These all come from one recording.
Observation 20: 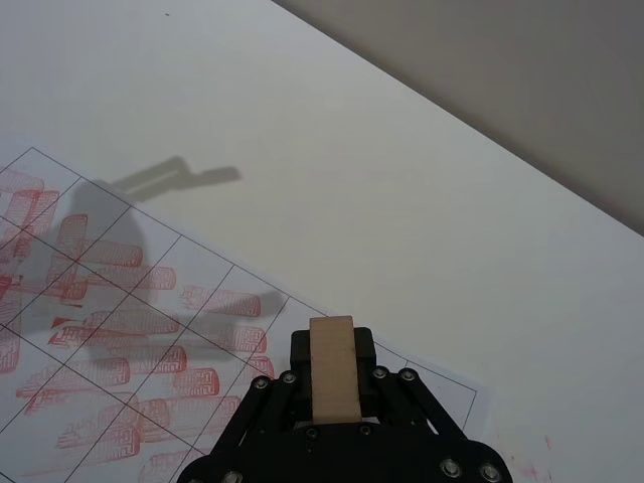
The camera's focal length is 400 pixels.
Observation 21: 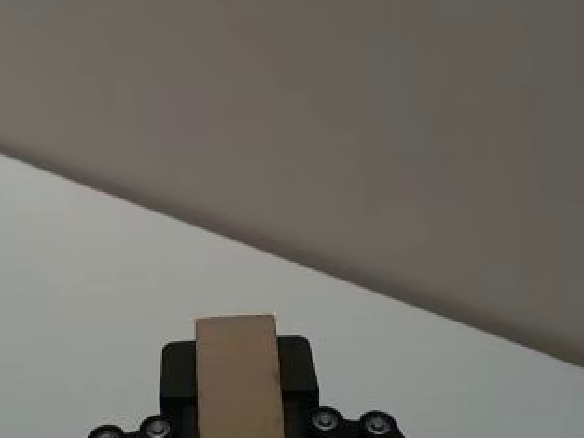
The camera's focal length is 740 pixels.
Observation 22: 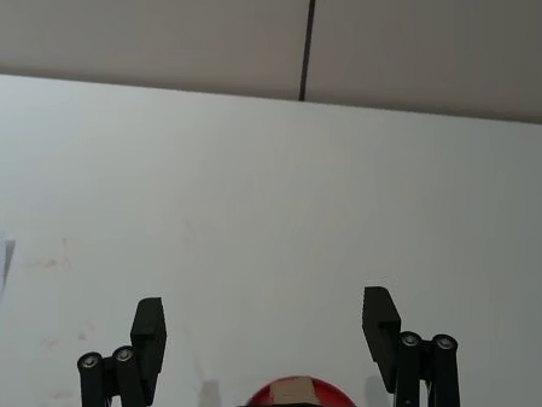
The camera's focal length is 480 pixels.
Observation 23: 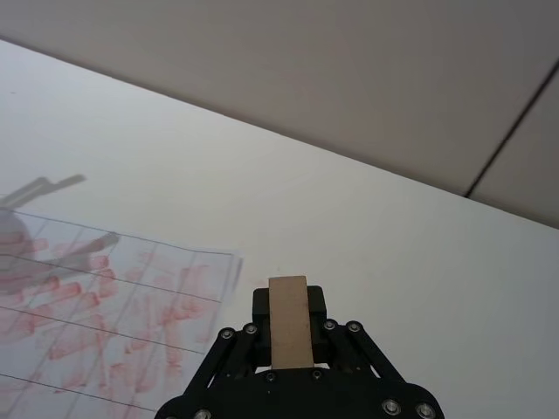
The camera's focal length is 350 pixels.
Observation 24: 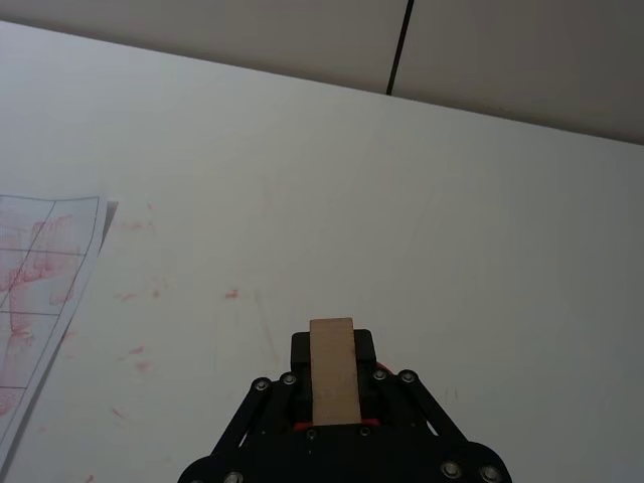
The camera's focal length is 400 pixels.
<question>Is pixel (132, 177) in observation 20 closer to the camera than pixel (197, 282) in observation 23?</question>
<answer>yes</answer>
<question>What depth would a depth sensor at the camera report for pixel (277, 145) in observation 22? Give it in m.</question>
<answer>0.363 metres</answer>
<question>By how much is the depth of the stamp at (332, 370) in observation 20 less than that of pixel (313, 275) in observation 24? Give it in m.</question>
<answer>0.103 metres</answer>
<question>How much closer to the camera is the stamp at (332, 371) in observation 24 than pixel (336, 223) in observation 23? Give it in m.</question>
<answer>0.174 metres</answer>
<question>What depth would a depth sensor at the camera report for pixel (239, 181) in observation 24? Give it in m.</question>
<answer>0.287 metres</answer>
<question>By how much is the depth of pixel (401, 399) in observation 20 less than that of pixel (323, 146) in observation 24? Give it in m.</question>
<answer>0.177 metres</answer>
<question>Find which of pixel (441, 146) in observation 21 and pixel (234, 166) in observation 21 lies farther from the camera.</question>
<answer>pixel (234, 166) in observation 21</answer>
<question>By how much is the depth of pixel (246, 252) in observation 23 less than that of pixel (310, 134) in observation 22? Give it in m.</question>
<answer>0.078 metres</answer>
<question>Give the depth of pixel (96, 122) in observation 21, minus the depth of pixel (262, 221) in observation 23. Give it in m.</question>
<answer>0.106 metres</answer>
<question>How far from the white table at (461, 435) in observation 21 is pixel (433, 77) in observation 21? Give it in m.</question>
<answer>0.155 metres</answer>
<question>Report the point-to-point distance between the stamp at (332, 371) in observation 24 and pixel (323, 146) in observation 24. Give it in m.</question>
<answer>0.202 metres</answer>
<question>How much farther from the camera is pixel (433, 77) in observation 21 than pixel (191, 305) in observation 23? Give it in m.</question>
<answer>0.053 metres</answer>
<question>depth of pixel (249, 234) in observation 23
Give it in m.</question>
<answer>0.305 metres</answer>
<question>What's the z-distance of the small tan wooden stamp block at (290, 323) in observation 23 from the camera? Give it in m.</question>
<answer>0.147 metres</answer>
